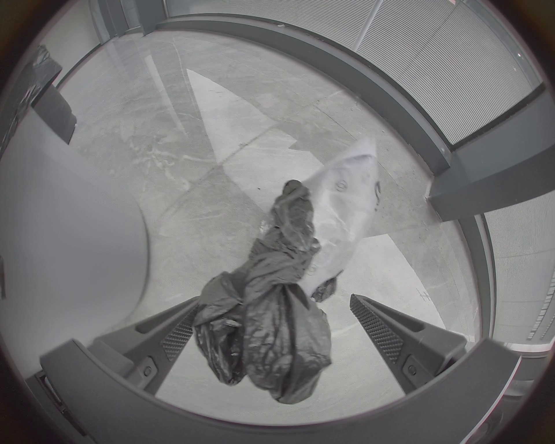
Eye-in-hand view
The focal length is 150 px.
Tell me how far into the scene the spot at pixel 151,192 sits, measured from the camera. Use a full sentence.
Along the camera's viewing axis, the spot at pixel 151,192 is 5.8 in out.
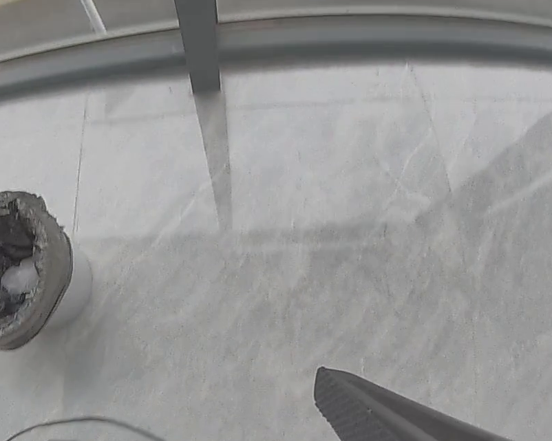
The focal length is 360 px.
Tell me how far into the scene the spot at pixel 268,230 sits, measured from the camera. Use a full sentence.
Along the camera's viewing axis, the spot at pixel 268,230 is 27.8 in out.
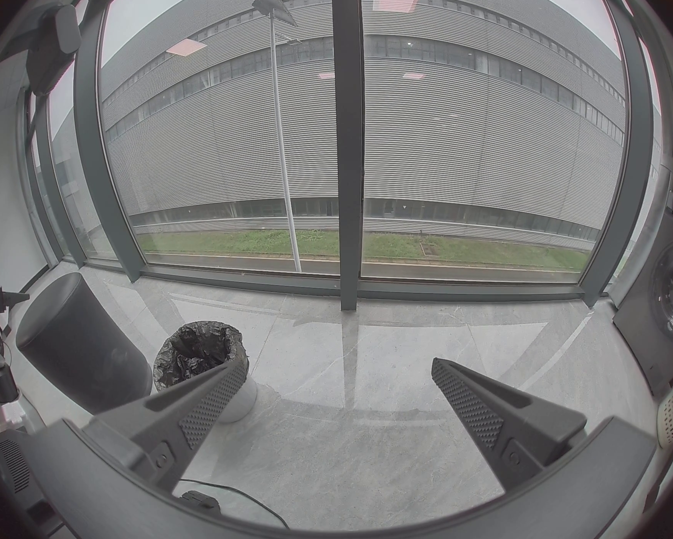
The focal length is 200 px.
Tell me how far into the scene the spot at pixel 494,271 sits, measured from the camera. Use a full sentence.
Along the camera's viewing axis, the spot at pixel 494,271 is 30.7 in out.
